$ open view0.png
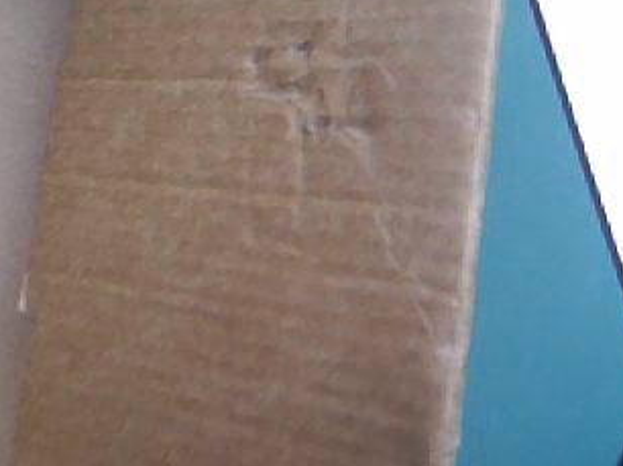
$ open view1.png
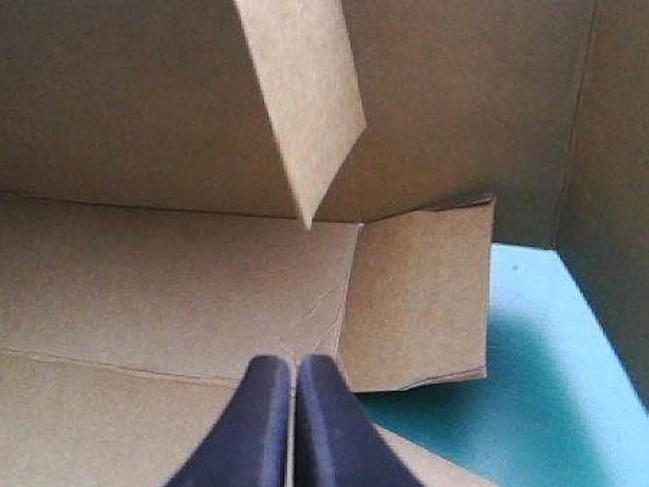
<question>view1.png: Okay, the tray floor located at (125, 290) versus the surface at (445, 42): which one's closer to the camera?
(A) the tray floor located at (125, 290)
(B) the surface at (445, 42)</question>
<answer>(B)</answer>
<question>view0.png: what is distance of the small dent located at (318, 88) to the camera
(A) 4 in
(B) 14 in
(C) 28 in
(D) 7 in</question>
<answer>(D)</answer>
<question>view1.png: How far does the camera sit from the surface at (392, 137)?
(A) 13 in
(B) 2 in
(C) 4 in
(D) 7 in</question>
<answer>(A)</answer>
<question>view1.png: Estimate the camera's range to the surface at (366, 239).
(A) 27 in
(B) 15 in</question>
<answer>(B)</answer>
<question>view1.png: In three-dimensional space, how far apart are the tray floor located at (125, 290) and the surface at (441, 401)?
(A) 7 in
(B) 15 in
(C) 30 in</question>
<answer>(A)</answer>
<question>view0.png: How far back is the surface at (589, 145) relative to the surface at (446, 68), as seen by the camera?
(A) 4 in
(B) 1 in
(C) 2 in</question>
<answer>(A)</answer>
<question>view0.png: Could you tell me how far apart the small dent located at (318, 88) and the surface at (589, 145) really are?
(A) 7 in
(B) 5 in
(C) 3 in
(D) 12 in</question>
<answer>(B)</answer>
